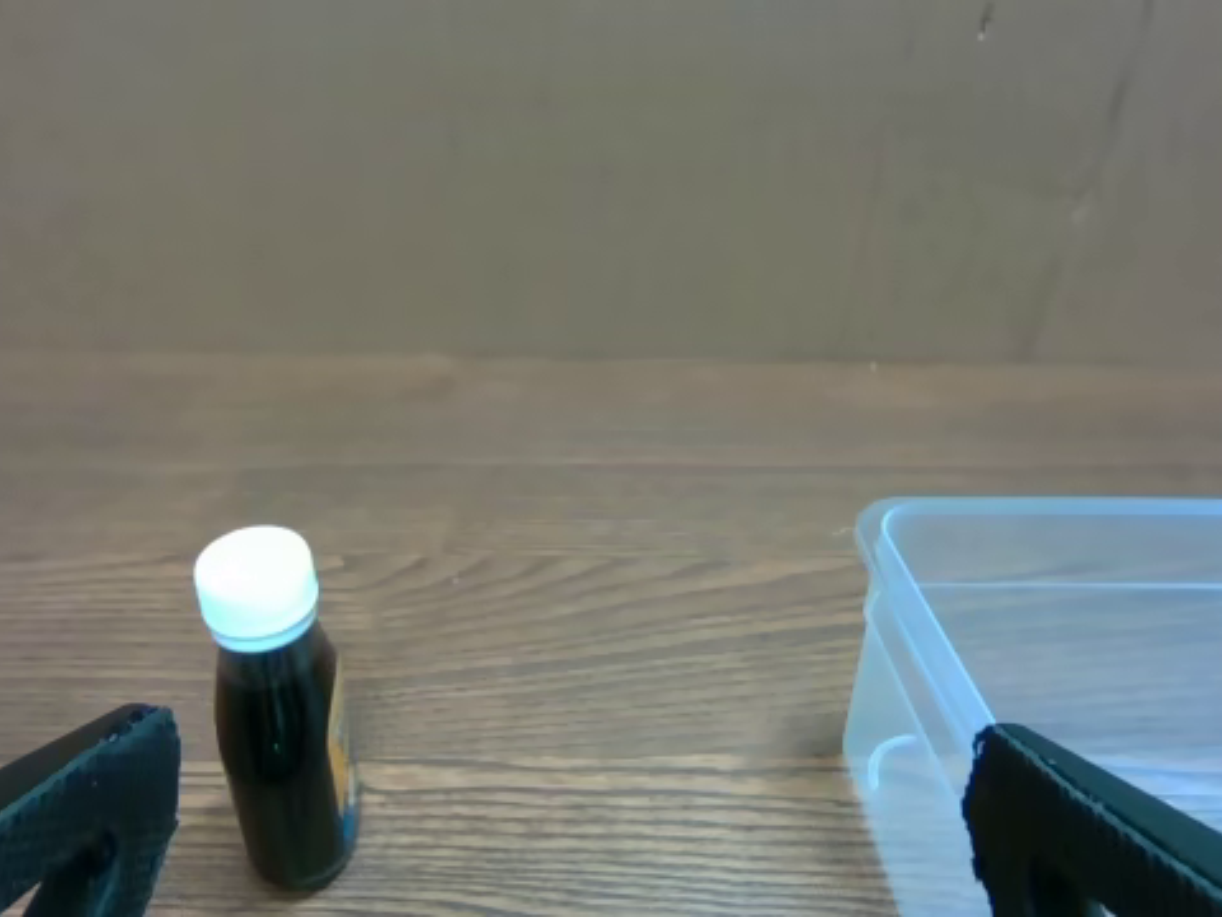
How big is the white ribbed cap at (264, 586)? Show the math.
Actual size ≈ 2.8 cm
Edges: (199, 601), (313, 576)
Apparent size = √((313 − 199)² + (601 − 576)²) = 117 px
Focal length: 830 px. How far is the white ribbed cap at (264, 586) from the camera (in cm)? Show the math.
Distance = focal length × actual size ÷ apparent size = 830 × 2.8 ÷ 117 = 19.9 cm
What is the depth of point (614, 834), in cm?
27.3
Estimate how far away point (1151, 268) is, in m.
0.59
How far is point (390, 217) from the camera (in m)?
0.56
